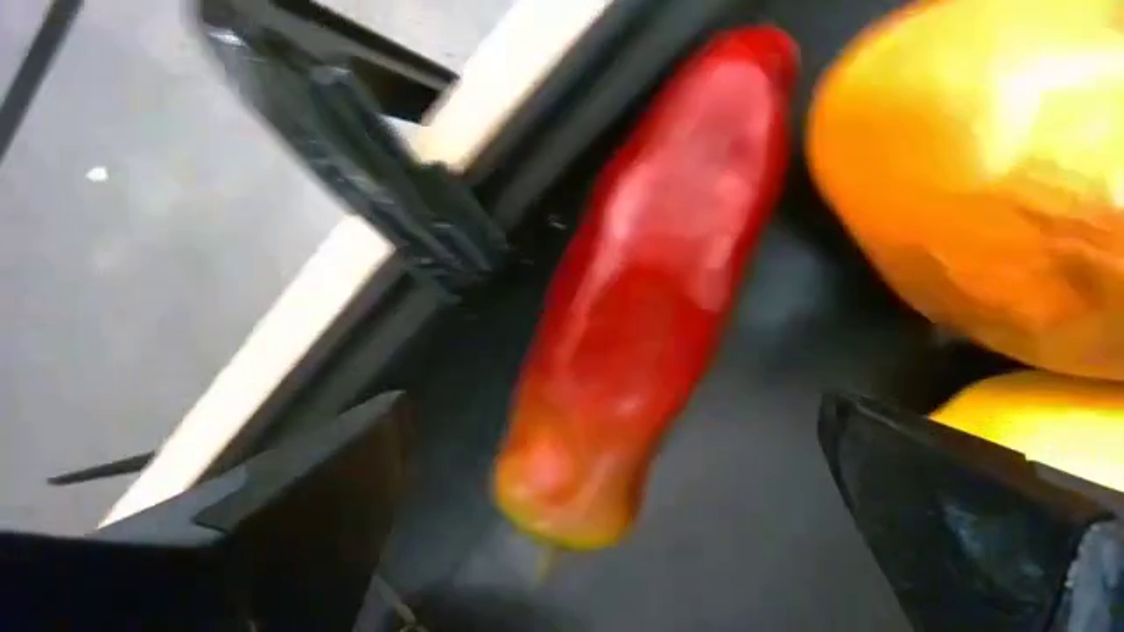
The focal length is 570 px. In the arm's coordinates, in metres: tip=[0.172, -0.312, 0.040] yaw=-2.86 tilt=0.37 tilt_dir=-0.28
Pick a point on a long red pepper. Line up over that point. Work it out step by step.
Long red pepper: at (650, 280)
Going straight down, the gripper lands at: (646, 389)
Error right in the image ≈ -0.001 m
Error up in the image ≈ 0.023 m
Image right, in the arm's axes = (cos(yaw), sin(yaw)) = (cos(-2.86), sin(-2.86)) = (-0.961, -0.278)
Image up, in the arm's axes = (-sin(yaw), cos(yaw)) = (0.278, -0.961)
Move = error right · image right + error up · image up = -0.001 · (-0.961, -0.278) + 0.023 · (0.278, -0.961) = (0.007, -0.022) m
New position = tip + move = (0.172, -0.312) + (0.007, -0.022) = (0.179, -0.334) m
Distance to move = √(0.007² + (-0.022)²) = 0.023 m
Lined up to begin with (within 0.02 m)? 0.023 ≥ 0.02, so no
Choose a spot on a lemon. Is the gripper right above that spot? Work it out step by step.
Lemon: at (1037, 422)
Going straight down, the gripper lands at: (646, 389)
Error right in the image ≈ 0.070 m
Error up in the image ≈ 0.002 m
Image right, in the arm's axes = (cos(yaw), sin(yaw)) = (cos(-2.86), sin(-2.86)) = (-0.961, -0.278)
Image up, in the arm's axes = (-sin(yaw), cos(yaw)) = (0.278, -0.961)
Move = error right · image right + error up · image up = 0.070 · (-0.961, -0.278) + 0.002 · (0.278, -0.961) = (-0.067, -0.021) m
New position = tip + move = (0.172, -0.312) + (-0.067, -0.021) = (0.105, -0.333) m
Distance to move = √((-0.067)² + (-0.021)²) = 0.070 m
Lined up (within 0.02 m)? 0.070 ≥ 0.02, so no
